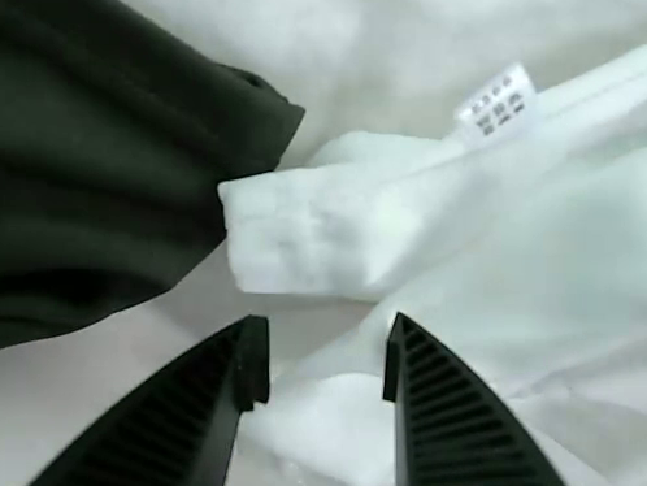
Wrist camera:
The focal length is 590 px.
Question: Tell me how far into the scene the spot at 247,52 sits, measured from the camera.
Answer: 12.2 cm

Question: Distance of the dark cloth at 37,161 from the lens?
Answer: 11.5 cm

Question: Quick one: depth of the spot at 309,70?
Answer: 12.7 cm

